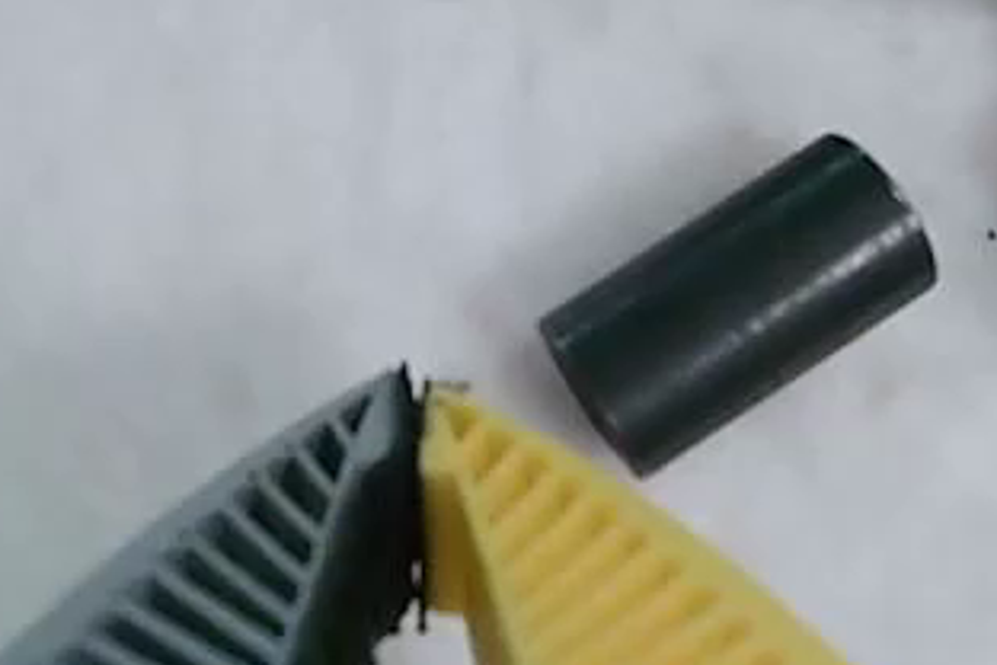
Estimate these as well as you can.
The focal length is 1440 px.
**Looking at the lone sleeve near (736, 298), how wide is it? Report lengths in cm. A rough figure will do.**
2cm

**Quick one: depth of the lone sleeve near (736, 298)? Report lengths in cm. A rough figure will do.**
14cm

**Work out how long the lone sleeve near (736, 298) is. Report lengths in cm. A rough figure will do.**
4cm

